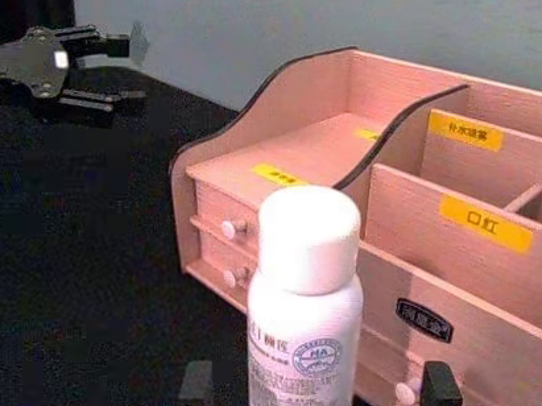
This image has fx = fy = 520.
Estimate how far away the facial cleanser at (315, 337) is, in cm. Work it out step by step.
Physical span ≈ 4.2 cm
Endpoints: (247, 337), (359, 337)
Apparent span = 359 - 247 = 112 px
Depth = focal length × physical span / apparent span = 520 × 4.2 / 112 = 19.5 cm
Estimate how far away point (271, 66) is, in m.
0.63
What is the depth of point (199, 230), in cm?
37.1
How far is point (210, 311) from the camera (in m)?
0.35
